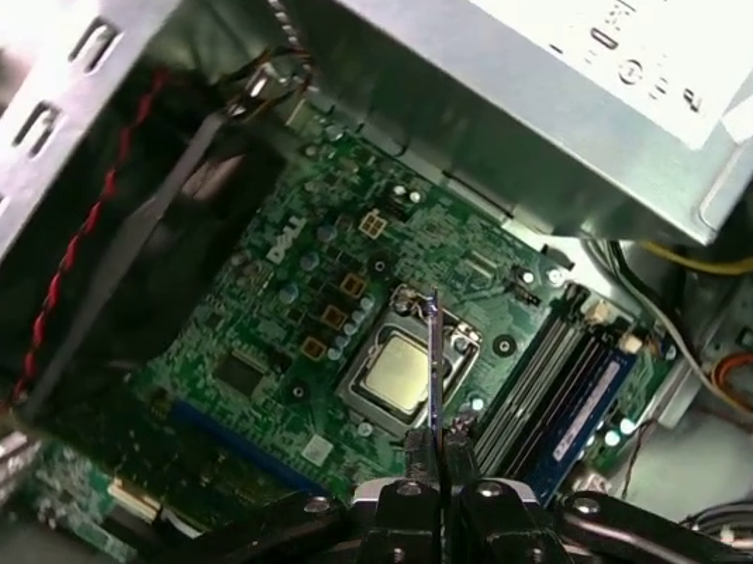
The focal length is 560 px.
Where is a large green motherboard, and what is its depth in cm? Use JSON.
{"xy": [287, 384], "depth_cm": 27.9}
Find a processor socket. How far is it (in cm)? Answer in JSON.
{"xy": [384, 381], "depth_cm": 27.4}
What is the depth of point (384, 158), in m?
0.28
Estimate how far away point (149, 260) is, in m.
0.15
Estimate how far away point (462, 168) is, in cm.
25.1
